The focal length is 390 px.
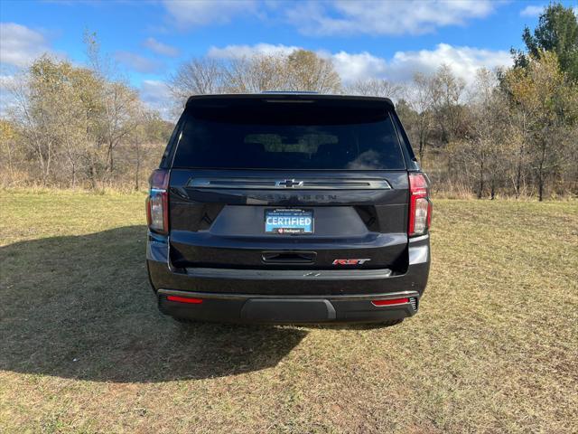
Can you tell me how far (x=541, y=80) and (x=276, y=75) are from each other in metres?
17.2

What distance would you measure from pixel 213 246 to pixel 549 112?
24.8 meters

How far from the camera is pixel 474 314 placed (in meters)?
3.87

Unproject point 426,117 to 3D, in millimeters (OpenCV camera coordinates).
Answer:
(12782, -9178, 36500)

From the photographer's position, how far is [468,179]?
23719mm

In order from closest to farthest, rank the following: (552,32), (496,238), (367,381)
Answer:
(367,381) → (496,238) → (552,32)

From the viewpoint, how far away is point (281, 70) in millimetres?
29875

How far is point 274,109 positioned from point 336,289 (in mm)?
1283

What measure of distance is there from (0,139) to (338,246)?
2195 cm

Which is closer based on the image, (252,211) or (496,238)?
(252,211)

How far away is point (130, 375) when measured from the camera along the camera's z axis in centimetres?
285

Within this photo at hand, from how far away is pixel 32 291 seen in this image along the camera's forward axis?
445 cm

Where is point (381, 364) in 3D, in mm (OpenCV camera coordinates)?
(703, 1121, 2986)

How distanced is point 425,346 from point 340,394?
1.01 m

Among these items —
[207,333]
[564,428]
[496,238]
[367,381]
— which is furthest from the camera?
[496,238]

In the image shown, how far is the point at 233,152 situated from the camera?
2.56 metres

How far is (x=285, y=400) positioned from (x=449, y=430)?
0.99 metres

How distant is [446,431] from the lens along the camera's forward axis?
2273mm

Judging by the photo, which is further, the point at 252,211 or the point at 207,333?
the point at 207,333

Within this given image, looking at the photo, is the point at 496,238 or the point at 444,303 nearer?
the point at 444,303

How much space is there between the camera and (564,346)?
127 inches

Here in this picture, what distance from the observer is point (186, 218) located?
8.13 ft

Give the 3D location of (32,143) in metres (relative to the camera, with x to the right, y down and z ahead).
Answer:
(-13.13, -3.78, 20.17)
